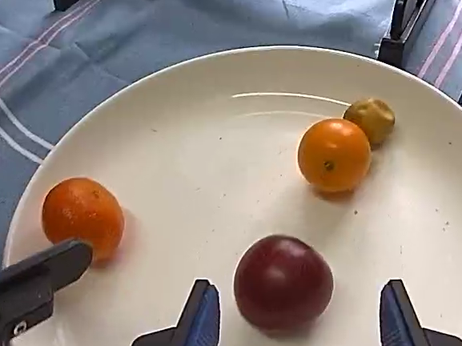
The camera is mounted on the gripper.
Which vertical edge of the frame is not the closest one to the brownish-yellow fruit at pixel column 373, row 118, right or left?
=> Left
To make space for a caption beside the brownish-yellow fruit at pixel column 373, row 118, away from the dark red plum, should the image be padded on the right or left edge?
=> Right
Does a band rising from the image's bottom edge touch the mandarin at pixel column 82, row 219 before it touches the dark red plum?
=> No
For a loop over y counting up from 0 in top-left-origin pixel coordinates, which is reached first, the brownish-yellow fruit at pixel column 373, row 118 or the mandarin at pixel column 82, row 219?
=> The brownish-yellow fruit
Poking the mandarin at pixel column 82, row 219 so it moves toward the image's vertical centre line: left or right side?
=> Left
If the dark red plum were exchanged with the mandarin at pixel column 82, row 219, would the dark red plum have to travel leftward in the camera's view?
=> Yes
